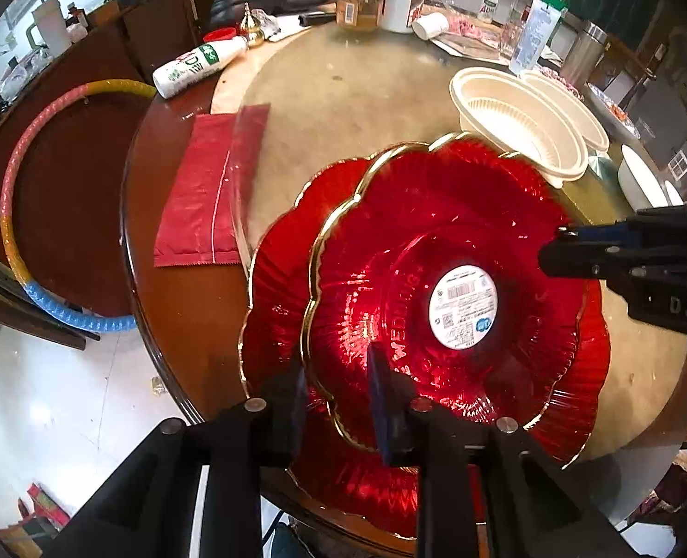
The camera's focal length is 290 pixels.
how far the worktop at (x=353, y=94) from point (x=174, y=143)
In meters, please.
0.214 m.

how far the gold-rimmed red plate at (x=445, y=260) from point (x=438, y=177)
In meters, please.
0.042 m.

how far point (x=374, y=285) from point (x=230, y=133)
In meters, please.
0.214 m.

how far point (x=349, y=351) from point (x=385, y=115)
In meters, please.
0.263 m.

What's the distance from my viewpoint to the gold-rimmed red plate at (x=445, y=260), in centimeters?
13.7 cm.

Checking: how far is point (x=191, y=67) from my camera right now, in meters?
0.258 m.

